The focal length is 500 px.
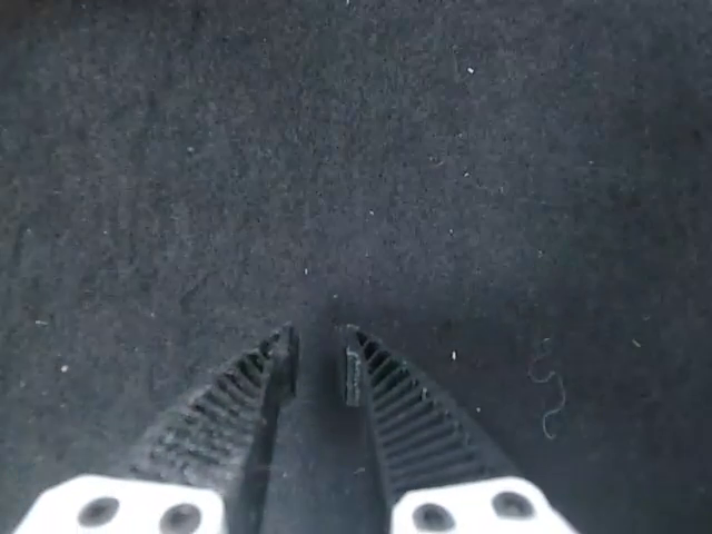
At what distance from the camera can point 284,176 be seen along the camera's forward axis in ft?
0.444

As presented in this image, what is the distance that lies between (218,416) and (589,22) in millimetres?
145

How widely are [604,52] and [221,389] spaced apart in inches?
5.43

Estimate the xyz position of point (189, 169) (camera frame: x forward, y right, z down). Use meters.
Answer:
(0.143, -0.045, -0.026)

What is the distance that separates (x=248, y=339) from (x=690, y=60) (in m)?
0.148

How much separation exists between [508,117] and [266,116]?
67mm

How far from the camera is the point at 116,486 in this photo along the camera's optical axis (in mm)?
76

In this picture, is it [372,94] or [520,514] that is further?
[372,94]

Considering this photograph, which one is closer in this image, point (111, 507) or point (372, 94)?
point (111, 507)

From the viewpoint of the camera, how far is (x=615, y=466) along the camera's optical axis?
128mm

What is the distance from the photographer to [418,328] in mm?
132

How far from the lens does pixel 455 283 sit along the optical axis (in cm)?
13.3

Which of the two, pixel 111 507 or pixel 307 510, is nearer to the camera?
pixel 111 507

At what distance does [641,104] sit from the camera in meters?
0.144

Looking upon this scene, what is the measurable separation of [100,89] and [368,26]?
7.8 centimetres

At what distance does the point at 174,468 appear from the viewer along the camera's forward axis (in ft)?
0.273

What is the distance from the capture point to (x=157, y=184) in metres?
0.141

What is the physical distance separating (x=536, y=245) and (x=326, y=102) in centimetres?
6.9

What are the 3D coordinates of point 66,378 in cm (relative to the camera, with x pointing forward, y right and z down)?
(13.1, -7.3, 3.0)

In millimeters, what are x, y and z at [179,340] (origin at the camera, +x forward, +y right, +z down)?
(131, -44, 21)

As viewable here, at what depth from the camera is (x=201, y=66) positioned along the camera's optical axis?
0.145 m
